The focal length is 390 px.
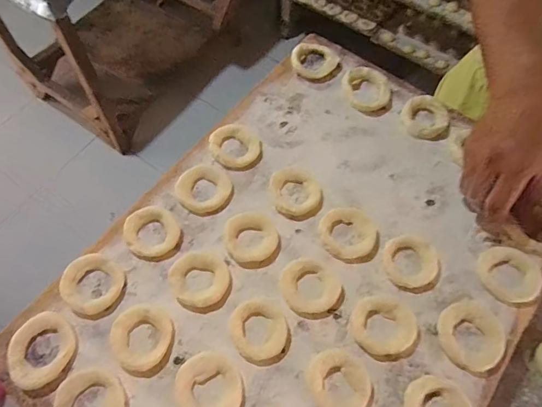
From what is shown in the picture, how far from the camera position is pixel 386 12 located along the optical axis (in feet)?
5.610

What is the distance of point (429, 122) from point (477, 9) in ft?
0.460

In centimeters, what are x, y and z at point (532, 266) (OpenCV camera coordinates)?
(28.9, 7.0, 45.3)

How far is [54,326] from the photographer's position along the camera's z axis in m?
0.399

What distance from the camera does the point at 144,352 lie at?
39.1cm

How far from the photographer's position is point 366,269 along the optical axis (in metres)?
0.447

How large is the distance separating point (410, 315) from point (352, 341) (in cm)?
6.9

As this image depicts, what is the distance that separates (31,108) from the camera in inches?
69.99

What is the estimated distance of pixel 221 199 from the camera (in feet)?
1.559

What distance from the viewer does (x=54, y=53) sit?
1790 mm

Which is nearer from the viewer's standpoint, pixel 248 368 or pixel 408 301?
pixel 248 368

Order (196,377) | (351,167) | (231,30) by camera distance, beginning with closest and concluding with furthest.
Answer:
(196,377), (351,167), (231,30)

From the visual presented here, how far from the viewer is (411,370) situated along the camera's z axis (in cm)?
40.4

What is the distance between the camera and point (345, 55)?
59.5 cm

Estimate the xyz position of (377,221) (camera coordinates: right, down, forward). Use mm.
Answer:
(127, 21, 476)

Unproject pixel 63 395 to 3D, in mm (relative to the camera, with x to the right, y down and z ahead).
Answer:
(-205, 190, 365)

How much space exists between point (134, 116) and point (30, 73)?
53.7cm

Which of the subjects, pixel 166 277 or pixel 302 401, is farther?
pixel 166 277

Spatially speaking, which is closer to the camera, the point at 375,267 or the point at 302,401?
the point at 302,401

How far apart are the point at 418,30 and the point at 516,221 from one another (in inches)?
54.85

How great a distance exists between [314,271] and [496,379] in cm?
20.4

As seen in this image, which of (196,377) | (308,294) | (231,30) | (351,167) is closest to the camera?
(196,377)

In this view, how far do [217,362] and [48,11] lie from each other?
119.6cm
